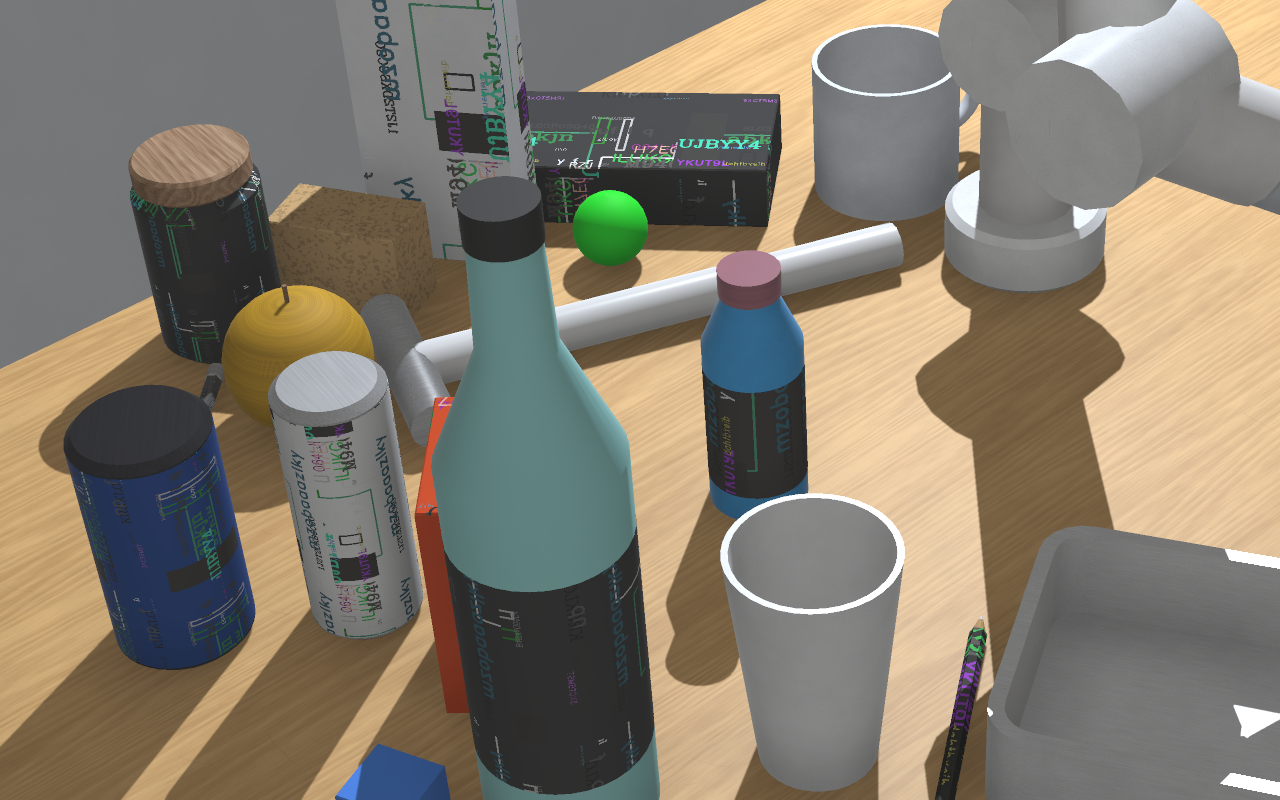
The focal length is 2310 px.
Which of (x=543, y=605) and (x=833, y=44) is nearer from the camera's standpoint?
(x=543, y=605)

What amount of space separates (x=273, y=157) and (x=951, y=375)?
557mm

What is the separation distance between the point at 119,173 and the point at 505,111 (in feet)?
1.111

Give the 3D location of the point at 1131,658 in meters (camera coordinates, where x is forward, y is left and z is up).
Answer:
(1.031, -0.219, -0.115)

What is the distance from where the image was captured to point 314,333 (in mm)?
1168

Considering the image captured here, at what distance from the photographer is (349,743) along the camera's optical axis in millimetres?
1026

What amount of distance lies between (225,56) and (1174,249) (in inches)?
24.36

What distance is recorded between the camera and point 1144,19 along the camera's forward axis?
954 millimetres

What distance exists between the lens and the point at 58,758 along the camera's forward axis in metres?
1.031

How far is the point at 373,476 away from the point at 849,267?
359 millimetres

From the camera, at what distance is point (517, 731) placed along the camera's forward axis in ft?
3.020

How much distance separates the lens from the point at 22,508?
1.176 meters

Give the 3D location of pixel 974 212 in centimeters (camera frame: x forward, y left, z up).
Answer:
(127.2, -18.4, 10.3)

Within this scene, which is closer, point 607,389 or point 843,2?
point 607,389

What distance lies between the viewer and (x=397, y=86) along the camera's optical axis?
1.269m

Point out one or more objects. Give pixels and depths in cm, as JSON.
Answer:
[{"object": "can", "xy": [347, 493], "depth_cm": 102.2}, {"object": "ball", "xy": [610, 228], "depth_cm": 128.8}]

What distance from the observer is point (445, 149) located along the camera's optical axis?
128.7cm
